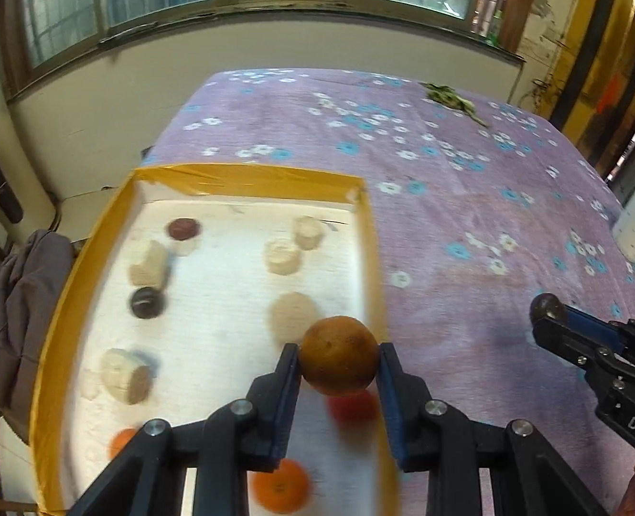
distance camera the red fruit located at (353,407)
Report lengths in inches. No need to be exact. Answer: ~6 inches
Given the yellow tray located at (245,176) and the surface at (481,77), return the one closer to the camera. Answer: the yellow tray located at (245,176)
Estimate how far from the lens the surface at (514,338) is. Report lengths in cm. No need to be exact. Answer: ~21 centimetres
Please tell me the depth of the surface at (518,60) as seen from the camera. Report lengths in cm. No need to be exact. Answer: ~94 centimetres
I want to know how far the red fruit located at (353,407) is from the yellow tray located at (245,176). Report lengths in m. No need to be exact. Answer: ~0.21 metres
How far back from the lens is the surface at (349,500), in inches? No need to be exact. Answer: ~5 inches
